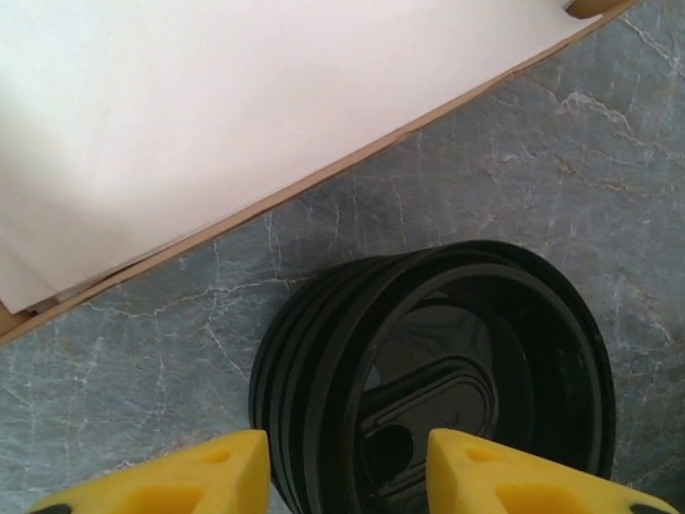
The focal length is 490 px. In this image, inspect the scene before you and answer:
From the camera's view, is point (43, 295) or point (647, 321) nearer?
point (43, 295)

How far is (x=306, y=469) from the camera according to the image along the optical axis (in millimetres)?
102

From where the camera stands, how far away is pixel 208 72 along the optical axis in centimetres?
13.5

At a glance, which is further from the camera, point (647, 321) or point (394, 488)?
point (647, 321)

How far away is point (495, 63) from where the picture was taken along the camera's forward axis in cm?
16.3

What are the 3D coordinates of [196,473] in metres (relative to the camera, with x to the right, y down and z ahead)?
(-0.022, 0.032, 0.072)

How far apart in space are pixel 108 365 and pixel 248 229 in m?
0.06

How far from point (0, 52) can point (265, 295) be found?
0.10 m

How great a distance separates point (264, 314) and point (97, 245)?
60 mm

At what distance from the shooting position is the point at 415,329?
0.419 feet

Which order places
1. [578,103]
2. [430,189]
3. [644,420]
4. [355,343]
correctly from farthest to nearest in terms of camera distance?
[644,420], [578,103], [430,189], [355,343]

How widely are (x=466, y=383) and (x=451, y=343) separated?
0.01 m

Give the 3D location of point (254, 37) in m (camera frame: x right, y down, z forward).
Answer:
(-0.025, -0.062, 0.139)

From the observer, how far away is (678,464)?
0.24m

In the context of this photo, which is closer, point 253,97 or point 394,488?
point 394,488

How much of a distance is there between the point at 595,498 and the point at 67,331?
0.14 meters

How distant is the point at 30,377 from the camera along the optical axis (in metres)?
0.15

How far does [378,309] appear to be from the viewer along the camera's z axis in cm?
10.6

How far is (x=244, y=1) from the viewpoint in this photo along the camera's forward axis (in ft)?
0.45

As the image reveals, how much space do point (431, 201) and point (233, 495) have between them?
0.14 metres

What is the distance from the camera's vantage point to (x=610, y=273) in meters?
0.22

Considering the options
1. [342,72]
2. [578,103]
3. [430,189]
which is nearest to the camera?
[342,72]

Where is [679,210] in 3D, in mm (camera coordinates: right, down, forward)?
(161, -22, 231)
